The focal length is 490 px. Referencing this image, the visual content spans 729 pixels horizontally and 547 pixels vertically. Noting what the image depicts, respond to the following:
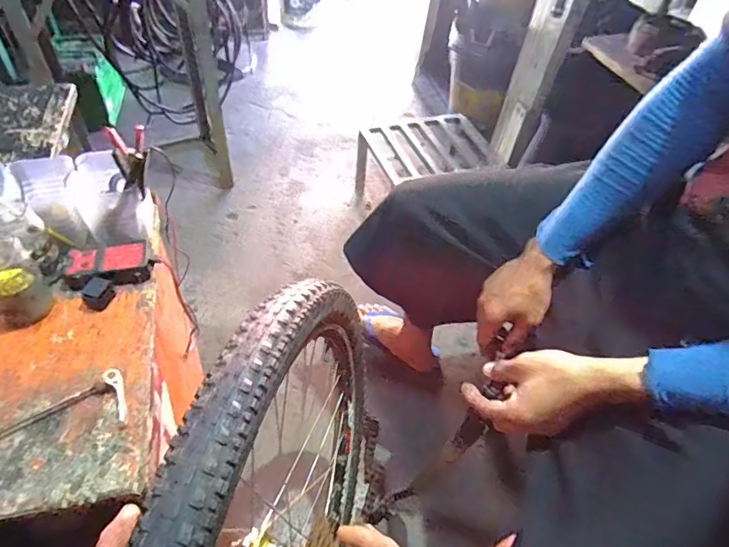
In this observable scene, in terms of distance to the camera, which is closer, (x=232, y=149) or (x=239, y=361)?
(x=239, y=361)

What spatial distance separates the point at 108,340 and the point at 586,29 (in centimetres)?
158.4

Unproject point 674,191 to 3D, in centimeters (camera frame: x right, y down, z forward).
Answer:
(32.5, -8.6, 55.2)

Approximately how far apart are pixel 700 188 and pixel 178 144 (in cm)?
162.9

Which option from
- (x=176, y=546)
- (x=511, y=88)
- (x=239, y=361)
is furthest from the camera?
(x=511, y=88)

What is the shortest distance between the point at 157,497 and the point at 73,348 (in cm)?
35.0

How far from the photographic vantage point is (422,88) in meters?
2.079

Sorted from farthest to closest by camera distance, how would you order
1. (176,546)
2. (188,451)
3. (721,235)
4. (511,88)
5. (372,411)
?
(511,88) → (372,411) → (721,235) → (188,451) → (176,546)

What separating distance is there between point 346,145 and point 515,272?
1254 mm

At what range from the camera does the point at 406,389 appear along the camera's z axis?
1.075m

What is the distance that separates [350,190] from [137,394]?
1.171 meters

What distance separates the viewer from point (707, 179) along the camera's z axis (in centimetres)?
52.8

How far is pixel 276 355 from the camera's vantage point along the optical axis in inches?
15.07

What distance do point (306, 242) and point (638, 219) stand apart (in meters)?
0.960

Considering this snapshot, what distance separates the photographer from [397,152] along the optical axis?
4.834 ft

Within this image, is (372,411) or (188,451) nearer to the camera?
(188,451)

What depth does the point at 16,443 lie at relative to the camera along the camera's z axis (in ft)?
1.558

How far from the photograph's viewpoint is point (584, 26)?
1.535 meters

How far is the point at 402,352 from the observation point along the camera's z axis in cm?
106.1

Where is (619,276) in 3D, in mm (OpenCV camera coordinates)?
(297, 5, 603)

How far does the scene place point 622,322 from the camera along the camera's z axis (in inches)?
23.77

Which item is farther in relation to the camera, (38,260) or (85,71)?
(85,71)

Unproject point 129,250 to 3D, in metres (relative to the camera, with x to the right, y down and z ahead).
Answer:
(-0.326, -0.031, 0.650)
